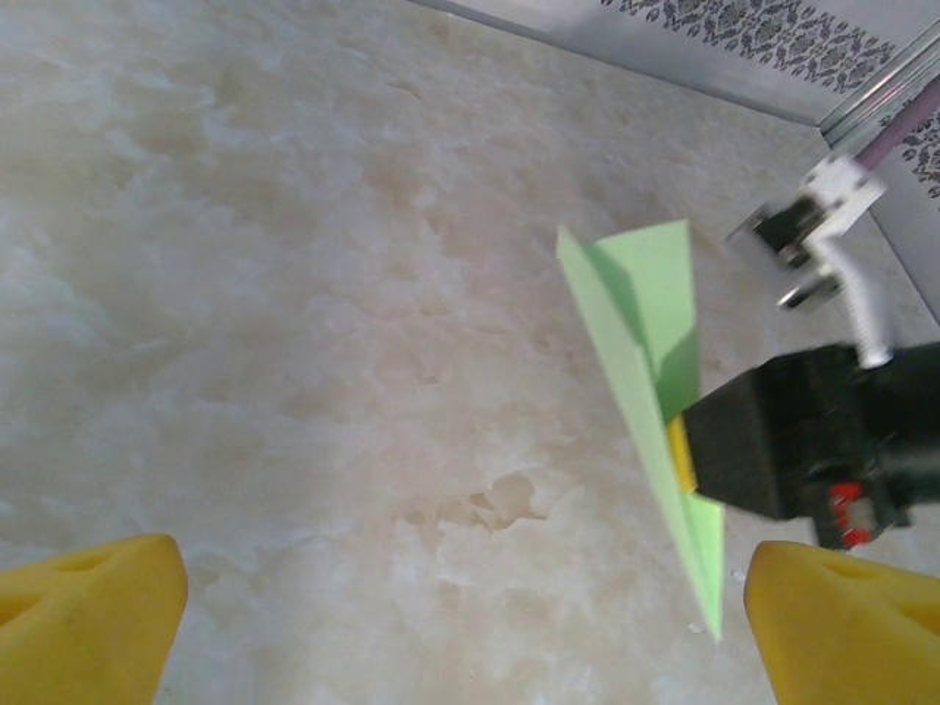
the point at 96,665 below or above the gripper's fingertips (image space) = below
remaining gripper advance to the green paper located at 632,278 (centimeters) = 19.2
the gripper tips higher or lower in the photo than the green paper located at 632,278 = lower
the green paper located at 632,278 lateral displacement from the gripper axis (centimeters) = right 7.9
